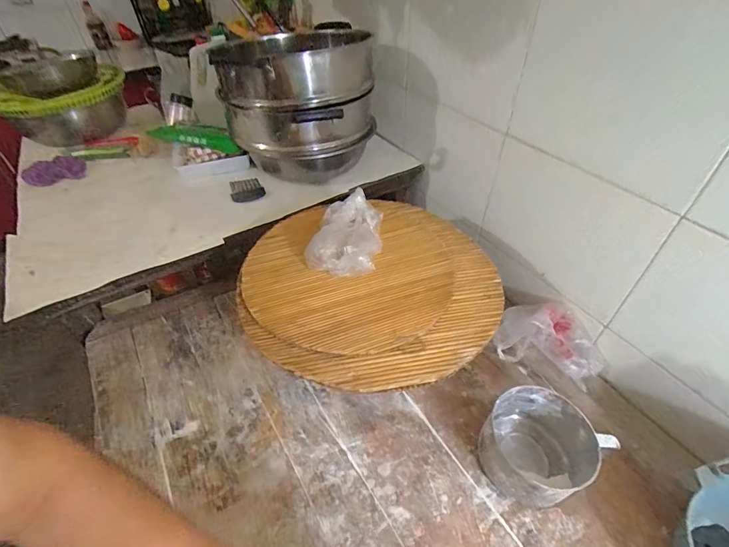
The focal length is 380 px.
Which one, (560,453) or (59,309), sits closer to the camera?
(560,453)

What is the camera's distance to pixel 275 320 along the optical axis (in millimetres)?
562

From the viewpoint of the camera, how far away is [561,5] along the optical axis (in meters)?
0.621

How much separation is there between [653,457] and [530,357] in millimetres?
226

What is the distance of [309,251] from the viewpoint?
0.618 metres

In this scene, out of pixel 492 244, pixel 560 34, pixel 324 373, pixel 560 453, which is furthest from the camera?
pixel 492 244

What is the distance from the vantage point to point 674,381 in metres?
0.646

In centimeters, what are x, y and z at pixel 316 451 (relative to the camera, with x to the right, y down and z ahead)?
(-7.4, 27.6, 58.4)

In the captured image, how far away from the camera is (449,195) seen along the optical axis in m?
1.022

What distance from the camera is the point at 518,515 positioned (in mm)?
528

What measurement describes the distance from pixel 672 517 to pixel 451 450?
0.317 metres

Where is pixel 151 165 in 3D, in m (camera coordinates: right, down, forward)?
(-0.555, -0.282, 0.978)

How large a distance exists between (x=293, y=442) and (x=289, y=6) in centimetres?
111.3

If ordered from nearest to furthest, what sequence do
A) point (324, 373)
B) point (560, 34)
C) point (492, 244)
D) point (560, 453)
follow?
point (324, 373), point (560, 453), point (560, 34), point (492, 244)

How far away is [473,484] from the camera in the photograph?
55.4 cm

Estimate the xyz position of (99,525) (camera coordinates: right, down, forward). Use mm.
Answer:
(-215, 205, 306)

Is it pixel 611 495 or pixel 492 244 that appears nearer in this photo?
pixel 611 495

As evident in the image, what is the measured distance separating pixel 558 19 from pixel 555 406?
25.25 inches

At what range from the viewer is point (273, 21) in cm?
111.5

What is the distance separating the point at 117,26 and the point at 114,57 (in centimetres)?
11.9

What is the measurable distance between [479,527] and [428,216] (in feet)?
1.783

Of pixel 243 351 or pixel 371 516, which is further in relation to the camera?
pixel 243 351

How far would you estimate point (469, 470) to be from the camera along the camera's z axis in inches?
22.30
